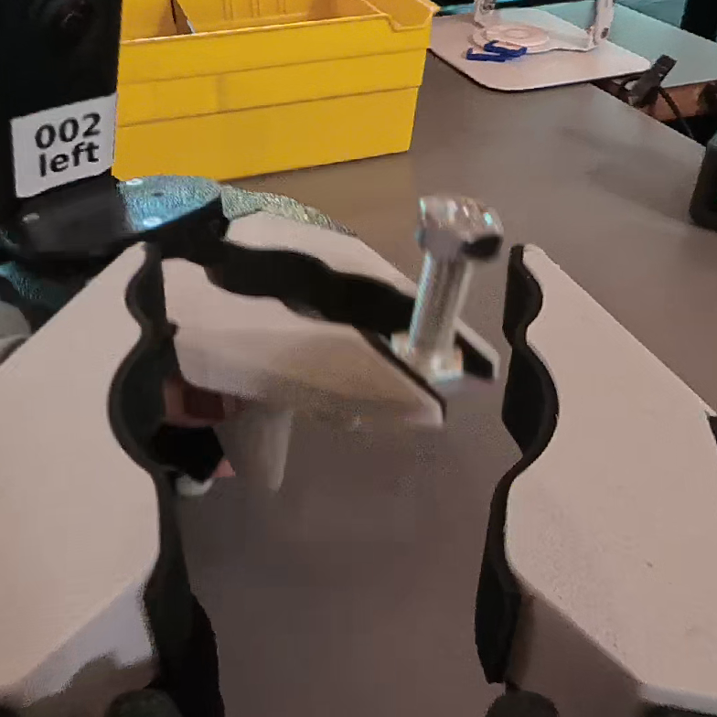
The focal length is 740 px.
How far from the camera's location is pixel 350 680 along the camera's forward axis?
0.234 m

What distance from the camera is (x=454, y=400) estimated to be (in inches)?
13.01

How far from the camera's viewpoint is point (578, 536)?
77 millimetres

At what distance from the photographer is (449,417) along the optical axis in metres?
0.321

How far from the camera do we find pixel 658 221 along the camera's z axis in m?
0.449

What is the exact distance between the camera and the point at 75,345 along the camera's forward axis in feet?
0.338
